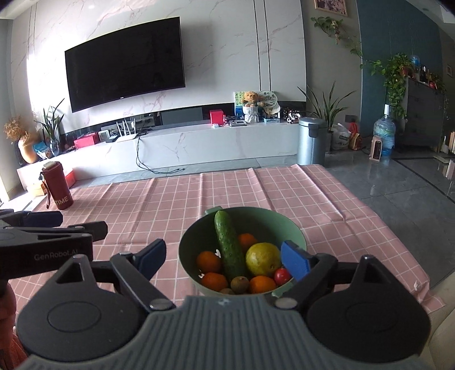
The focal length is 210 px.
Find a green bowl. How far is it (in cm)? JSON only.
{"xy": [269, 226], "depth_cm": 39.3}
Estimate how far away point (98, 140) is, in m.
1.928
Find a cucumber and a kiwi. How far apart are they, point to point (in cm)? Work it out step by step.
Cucumber: at (234, 265), depth ≈ 32.8 cm
Kiwi: at (239, 284), depth ≈ 29.1 cm
Difference in the image plane ≈ 1.8 cm
Depth difference = 32.8 − 29.1 = 3.7 cm
Distance = √(difference in the image plane² + depth difference²) = √(1.8² + 3.7²) = 4.1 cm
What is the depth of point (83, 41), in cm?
138.8
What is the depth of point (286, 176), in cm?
68.5
